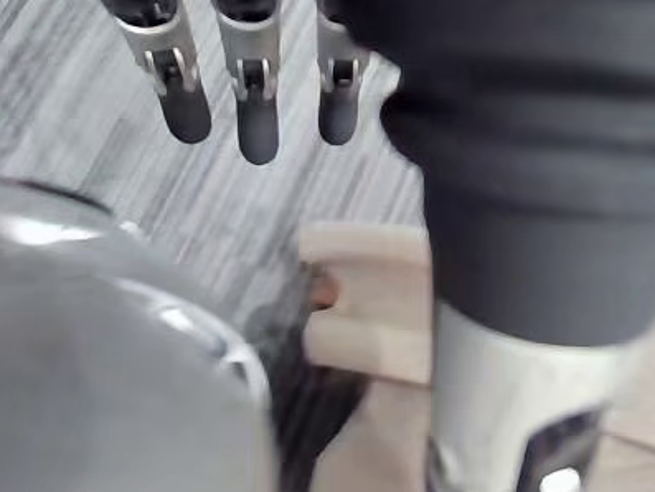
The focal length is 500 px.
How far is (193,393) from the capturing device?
0.112 metres

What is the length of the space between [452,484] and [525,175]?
48 mm

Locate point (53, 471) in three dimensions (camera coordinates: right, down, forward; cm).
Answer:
(-5.6, 4.6, 10.4)

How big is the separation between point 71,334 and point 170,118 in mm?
81

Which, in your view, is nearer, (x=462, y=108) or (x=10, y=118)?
(x=462, y=108)

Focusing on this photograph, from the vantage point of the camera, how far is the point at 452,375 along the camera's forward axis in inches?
2.61

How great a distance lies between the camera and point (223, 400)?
0.118 meters

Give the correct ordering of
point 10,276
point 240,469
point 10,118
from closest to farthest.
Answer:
point 240,469, point 10,276, point 10,118

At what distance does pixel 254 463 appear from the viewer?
0.114 m

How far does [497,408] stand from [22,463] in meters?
0.094

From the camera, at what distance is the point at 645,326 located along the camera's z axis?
0.063 m

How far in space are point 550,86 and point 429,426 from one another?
0.170ft

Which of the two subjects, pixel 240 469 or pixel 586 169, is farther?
pixel 240 469

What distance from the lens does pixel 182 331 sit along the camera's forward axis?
121 mm

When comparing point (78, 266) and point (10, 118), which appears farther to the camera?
point (10, 118)

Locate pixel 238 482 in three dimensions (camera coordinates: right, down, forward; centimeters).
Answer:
(-1.8, 4.8, 10.4)

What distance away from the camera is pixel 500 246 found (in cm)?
5.4

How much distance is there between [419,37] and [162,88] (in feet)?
0.409

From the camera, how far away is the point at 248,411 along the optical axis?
0.403 ft

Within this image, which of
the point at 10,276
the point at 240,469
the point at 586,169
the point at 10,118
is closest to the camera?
the point at 586,169

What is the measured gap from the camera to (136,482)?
0.374 feet

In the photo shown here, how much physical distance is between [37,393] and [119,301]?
0.050 m

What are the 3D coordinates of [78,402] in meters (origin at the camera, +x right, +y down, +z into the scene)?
(-0.060, 0.037, 0.120)
